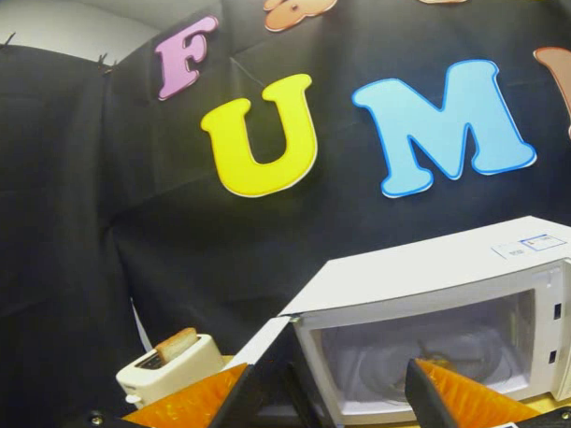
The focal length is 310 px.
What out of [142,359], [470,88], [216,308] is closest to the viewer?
[142,359]

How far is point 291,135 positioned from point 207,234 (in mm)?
362

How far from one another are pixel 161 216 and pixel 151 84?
53.3 cm

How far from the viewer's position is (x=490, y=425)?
5.8cm

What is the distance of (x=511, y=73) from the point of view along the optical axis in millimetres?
488

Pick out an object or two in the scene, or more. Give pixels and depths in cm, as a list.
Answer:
- white toaster [168,370]: 41.6 cm
- white microwave [472,281]: 24.7 cm

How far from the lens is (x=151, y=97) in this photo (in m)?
0.899

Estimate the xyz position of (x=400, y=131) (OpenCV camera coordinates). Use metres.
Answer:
(0.240, -0.212, 0.609)

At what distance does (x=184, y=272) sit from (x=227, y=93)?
1.929 ft

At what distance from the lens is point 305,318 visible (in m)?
0.308

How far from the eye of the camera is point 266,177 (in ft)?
2.427

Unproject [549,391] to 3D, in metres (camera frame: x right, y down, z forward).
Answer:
(0.324, 0.248, 0.206)

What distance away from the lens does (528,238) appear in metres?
0.332

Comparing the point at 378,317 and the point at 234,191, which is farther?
the point at 234,191

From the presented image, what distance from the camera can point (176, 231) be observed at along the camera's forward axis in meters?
0.846

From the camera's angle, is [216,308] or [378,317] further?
[216,308]

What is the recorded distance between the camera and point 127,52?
981mm

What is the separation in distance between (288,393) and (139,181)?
0.851 m
